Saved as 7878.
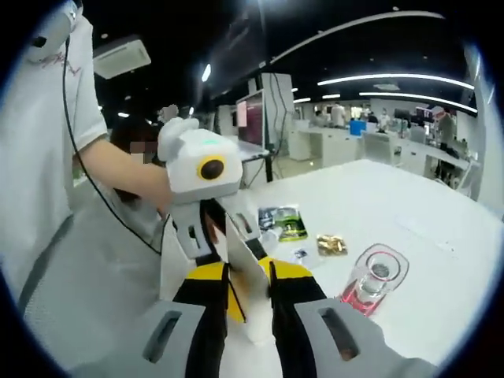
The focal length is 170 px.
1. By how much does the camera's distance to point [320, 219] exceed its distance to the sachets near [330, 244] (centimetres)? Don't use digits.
ten centimetres
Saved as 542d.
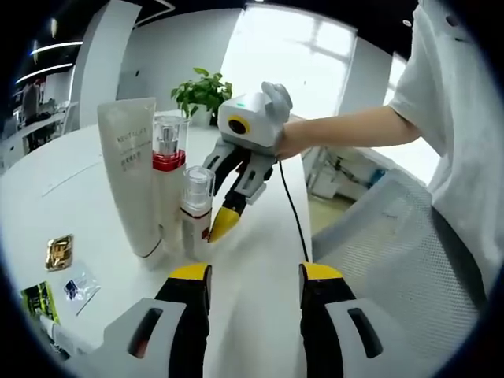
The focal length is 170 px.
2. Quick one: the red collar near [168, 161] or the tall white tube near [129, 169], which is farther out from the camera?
the red collar
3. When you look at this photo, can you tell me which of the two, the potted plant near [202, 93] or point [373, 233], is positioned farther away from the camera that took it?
the potted plant near [202, 93]
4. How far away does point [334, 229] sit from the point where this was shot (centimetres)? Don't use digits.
twenty-seven centimetres
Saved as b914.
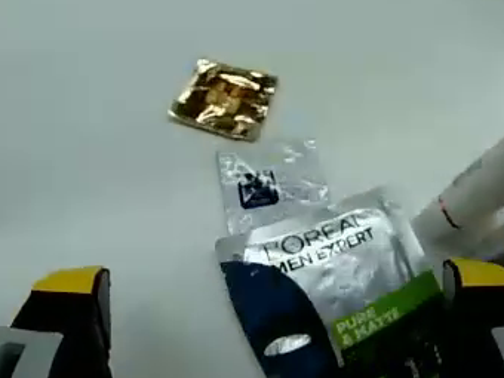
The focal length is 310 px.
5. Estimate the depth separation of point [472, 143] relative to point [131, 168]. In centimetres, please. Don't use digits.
four centimetres
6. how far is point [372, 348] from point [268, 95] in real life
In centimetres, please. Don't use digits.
eighteen centimetres
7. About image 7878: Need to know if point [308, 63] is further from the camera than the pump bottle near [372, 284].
yep
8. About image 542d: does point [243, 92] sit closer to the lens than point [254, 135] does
nope
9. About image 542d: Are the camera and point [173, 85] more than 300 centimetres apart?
nope
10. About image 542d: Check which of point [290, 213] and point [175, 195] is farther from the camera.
point [290, 213]
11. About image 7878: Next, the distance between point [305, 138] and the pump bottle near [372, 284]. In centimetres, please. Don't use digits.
three hundred sixty-two centimetres
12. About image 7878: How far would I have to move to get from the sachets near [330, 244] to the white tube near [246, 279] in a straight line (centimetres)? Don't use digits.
twenty-eight centimetres
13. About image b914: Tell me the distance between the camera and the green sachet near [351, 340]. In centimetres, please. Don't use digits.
fifteen centimetres
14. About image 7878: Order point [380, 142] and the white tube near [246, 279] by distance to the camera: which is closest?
the white tube near [246, 279]
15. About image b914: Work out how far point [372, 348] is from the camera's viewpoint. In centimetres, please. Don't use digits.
fifteen centimetres
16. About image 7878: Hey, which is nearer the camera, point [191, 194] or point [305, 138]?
point [191, 194]
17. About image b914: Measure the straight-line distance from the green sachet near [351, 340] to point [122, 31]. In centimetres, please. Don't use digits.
twenty-nine centimetres
